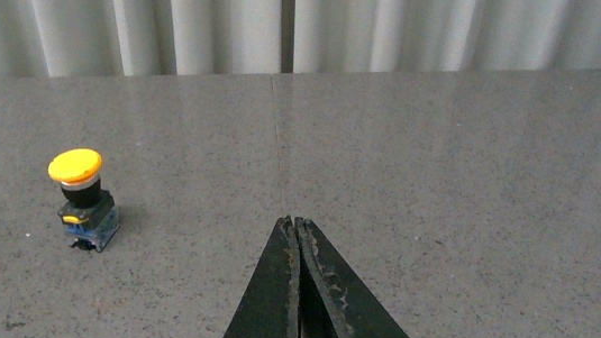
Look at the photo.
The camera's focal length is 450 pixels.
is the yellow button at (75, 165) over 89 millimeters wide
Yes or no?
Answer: no
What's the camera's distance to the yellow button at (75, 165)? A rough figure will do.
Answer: That's 0.33 meters.
